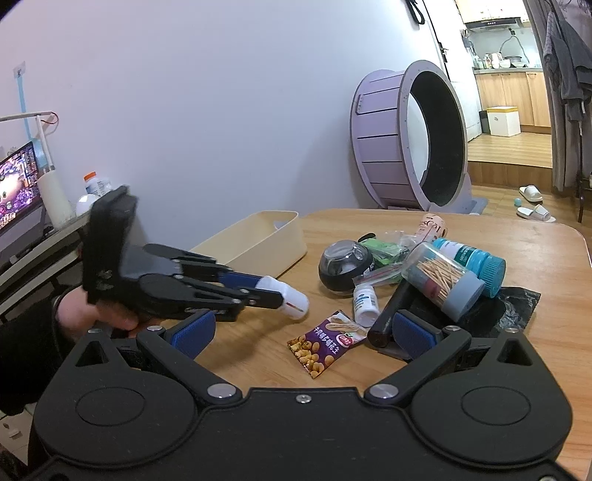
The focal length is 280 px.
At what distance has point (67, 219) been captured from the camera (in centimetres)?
49.6

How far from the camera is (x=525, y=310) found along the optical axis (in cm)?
19.5

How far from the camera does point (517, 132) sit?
2160 mm

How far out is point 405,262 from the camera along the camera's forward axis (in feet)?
0.90

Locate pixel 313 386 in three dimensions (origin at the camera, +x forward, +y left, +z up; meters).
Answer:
(0.230, -0.009, -0.130)

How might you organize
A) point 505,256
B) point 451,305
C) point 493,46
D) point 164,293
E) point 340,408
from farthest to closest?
point 493,46
point 505,256
point 451,305
point 164,293
point 340,408

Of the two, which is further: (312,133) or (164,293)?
(312,133)

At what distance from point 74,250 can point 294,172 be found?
0.94 metres

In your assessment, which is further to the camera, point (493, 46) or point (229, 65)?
point (493, 46)

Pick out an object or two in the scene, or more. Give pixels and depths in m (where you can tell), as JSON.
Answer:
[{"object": "purple snack packet", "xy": [327, 342], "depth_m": 0.258}, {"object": "cream container", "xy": [259, 240]}, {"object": "toothpick jar", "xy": [442, 283], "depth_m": 0.232}, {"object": "blue-capped bottle", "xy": [471, 259], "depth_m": 0.249}, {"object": "monitor", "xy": [18, 185]}]

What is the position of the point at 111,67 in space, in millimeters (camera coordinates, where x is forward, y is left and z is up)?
(627, 666, 616)

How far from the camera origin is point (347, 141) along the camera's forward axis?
1.32 metres

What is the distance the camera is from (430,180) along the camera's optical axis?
1.55 m

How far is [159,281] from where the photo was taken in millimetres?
198

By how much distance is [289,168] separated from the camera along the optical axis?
45.62 inches

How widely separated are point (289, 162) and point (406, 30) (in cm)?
151.0

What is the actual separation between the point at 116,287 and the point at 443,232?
39.3 centimetres

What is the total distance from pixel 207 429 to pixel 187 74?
109.0 centimetres
